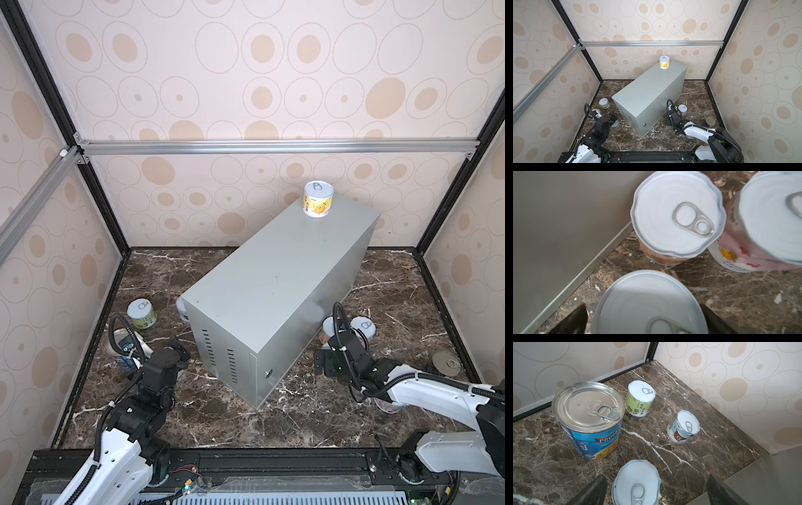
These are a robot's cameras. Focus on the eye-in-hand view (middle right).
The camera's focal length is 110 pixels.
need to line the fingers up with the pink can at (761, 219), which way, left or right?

The pink can at (761, 219)? right.

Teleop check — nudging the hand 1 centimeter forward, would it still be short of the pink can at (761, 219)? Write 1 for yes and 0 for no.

1

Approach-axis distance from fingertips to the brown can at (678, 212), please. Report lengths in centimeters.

Approx. 3.2 centimeters.

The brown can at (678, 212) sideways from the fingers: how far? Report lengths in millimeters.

For the brown can at (678, 212): 31 millimeters to the right.

